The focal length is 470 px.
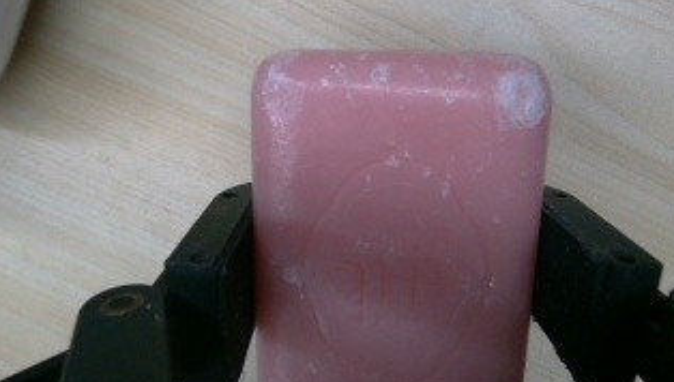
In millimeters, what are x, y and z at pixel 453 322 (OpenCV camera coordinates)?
(19, 21, 76)

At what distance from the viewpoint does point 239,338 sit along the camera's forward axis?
7.7 cm

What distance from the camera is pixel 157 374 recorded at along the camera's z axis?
55 mm

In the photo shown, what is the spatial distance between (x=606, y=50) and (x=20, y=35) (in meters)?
0.19

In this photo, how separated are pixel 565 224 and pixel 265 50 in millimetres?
107

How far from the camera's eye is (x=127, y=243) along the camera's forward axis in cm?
16.4

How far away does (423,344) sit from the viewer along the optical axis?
0.251 feet

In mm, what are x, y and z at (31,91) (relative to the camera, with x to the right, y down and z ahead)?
(-105, -34, 162)

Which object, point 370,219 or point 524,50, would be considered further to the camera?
point 524,50

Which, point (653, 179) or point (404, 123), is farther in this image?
point (653, 179)

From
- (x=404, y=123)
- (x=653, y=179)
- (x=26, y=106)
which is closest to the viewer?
(x=404, y=123)

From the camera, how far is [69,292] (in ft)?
0.56

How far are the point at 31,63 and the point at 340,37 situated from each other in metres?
0.11

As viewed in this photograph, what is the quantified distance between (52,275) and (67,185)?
0.111 ft

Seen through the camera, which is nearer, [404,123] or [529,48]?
[404,123]

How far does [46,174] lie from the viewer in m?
0.17

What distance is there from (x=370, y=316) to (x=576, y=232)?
0.04 meters

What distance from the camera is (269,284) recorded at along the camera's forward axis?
79 millimetres

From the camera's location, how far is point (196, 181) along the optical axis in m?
0.16

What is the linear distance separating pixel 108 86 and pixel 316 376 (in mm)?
126

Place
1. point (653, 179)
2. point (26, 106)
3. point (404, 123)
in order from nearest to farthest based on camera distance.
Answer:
point (404, 123)
point (653, 179)
point (26, 106)

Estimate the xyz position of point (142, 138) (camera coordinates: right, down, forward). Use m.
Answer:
(-0.065, -0.018, 0.158)

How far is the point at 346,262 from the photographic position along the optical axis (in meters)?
0.07
